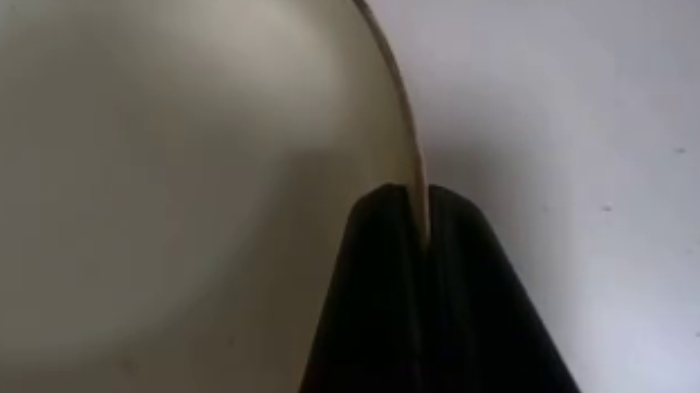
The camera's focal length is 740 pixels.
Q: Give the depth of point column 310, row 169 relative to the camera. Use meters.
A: 0.178 meters
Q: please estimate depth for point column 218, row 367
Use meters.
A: 0.184 meters
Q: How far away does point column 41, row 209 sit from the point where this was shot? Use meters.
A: 0.188 meters
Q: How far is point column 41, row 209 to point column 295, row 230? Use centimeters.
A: 6.6 centimeters
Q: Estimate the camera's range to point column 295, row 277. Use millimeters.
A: 182 millimeters
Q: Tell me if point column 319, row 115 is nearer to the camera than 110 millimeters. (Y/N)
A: N
